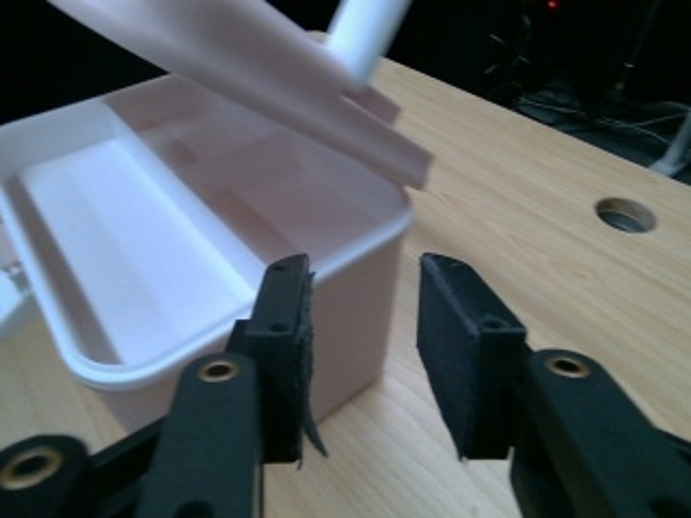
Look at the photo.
Give the depth of the spot at <342, 197> relative to the camera. [inches] 10.2 in
Find the depth of the raised lid at pixel <240, 44>. [inches] 4.6 in
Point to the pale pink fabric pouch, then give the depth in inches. I'd need a view that shows the pale pink fabric pouch, and this one doesn't.
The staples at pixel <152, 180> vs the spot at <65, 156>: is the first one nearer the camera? I can't find the staples in this picture.
